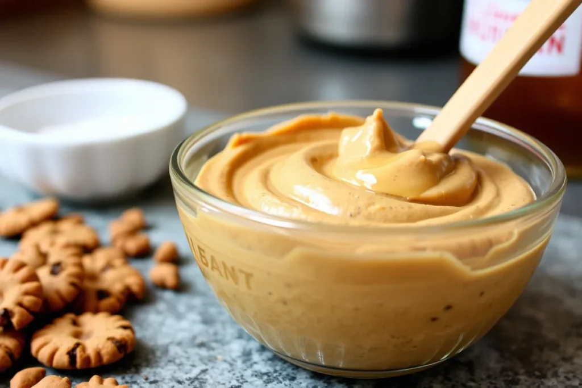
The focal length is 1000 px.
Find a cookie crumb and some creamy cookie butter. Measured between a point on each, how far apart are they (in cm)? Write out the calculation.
Cookie crumb: pixel (134, 244), depth ≈ 48.7 cm
Creamy cookie butter: pixel (358, 267), depth ≈ 33.9 cm
Offset in the image plane ≈ 10.0 cm
Depth offset = 48.7 - 33.9 = 14.8 cm
Total distance = √(offset in the image plane² + depth offset²) = √(10.0² + 14.8²) = 17.9 cm
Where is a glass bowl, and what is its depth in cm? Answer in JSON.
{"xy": [368, 267], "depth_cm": 33.9}
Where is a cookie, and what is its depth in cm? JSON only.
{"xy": [82, 341], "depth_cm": 39.9}
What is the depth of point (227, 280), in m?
0.370
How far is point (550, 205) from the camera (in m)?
0.358
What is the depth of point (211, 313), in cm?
44.2
